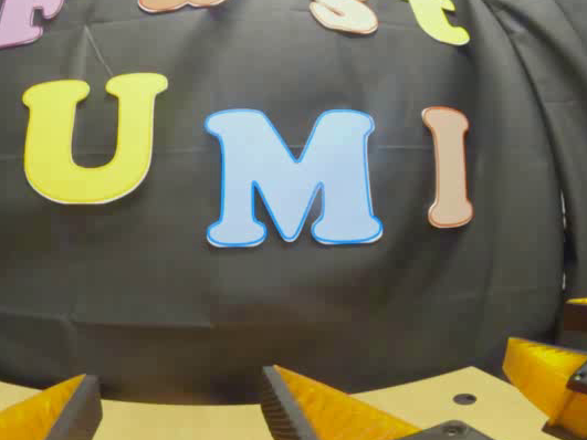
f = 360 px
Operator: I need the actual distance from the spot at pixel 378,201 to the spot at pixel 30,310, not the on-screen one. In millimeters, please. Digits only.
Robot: 814
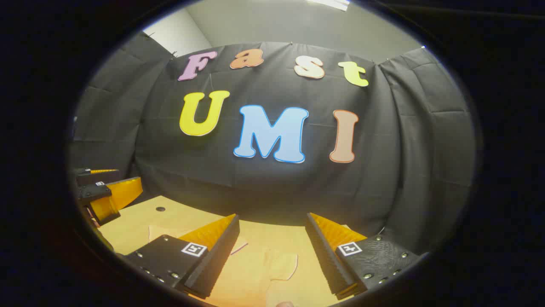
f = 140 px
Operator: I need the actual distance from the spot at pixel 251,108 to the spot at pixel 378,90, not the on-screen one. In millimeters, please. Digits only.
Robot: 837
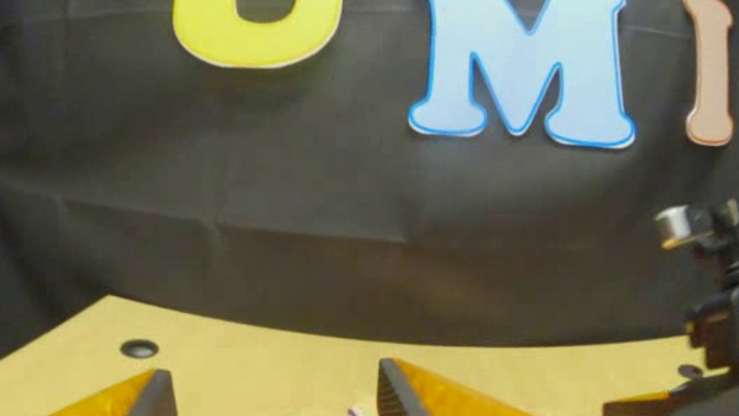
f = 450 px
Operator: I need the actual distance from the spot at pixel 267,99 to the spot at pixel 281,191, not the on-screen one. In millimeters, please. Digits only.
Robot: 176
